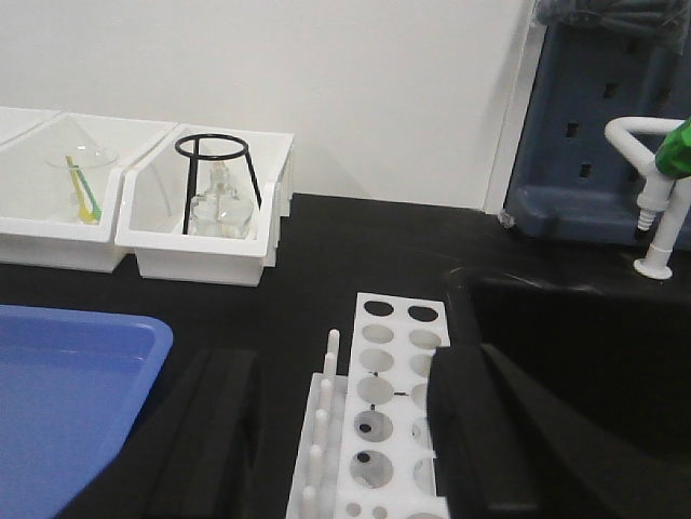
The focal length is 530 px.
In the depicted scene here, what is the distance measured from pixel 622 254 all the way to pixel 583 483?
2.380 feet

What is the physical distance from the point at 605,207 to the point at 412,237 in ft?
0.87

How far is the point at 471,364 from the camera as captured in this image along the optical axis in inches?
4.06

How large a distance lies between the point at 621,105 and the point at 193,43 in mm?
561

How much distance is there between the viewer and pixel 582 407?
0.71 meters

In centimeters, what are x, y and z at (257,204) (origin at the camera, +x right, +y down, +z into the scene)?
(-11.0, -5.3, 66.1)

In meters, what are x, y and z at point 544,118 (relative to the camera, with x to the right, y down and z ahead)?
(0.264, -0.173, 0.717)

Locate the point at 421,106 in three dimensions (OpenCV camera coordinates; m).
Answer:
(0.105, -0.198, 0.750)

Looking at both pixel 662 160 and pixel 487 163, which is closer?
pixel 662 160

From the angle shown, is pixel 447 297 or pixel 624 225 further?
pixel 624 225

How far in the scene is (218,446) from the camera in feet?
0.26

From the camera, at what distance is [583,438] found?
0.08 meters

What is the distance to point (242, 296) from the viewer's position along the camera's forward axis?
22.55 inches

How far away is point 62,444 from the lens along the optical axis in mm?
395

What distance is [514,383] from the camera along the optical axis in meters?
0.09

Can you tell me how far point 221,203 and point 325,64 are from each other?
25.2cm

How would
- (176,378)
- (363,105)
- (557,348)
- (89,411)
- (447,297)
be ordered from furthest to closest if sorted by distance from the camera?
(363,105)
(557,348)
(447,297)
(176,378)
(89,411)

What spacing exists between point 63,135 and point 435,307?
0.55 m

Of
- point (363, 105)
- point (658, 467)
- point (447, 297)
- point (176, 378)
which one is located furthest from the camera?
point (363, 105)

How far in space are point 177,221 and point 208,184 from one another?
77mm

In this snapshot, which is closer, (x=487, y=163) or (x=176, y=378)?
(x=176, y=378)

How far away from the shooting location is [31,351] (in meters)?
0.47

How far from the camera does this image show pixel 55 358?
1.538 feet
